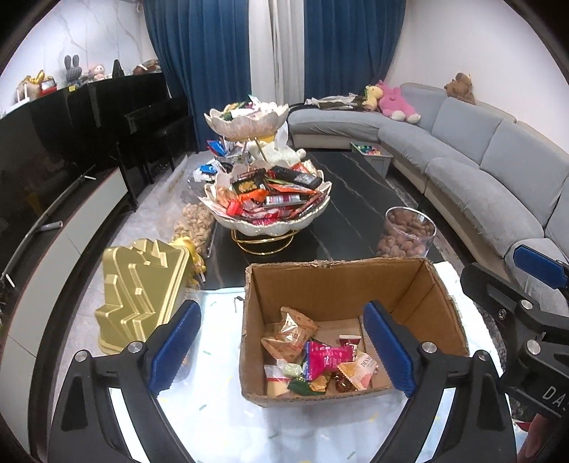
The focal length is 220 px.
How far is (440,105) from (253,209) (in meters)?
2.16

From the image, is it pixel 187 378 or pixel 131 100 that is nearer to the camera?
pixel 187 378

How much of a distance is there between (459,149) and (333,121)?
42.20 inches

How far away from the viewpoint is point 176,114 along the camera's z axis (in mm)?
1773

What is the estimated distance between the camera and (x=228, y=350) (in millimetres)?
314

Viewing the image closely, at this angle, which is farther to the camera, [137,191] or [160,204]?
[137,191]

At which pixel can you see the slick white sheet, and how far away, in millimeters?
[213, 409], 239 millimeters

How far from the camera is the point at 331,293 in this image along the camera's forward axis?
11.24 inches

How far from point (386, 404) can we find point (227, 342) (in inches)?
10.72

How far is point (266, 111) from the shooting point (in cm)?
38.2

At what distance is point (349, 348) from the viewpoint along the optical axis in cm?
27.0

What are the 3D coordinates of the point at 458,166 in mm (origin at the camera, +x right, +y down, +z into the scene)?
(952, -403, 838)

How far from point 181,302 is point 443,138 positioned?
2.09 meters

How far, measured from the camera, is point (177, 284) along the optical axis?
292 millimetres

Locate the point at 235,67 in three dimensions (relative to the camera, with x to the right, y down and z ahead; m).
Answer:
(-0.493, -1.835, 1.725)

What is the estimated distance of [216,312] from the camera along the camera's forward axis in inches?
14.43

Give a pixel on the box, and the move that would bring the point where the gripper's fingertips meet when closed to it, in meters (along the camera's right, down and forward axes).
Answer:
(355, 320), offset (0.124, 0.098, 0.206)

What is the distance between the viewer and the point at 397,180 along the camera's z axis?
156.5 cm

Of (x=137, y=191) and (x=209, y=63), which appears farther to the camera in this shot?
(x=209, y=63)
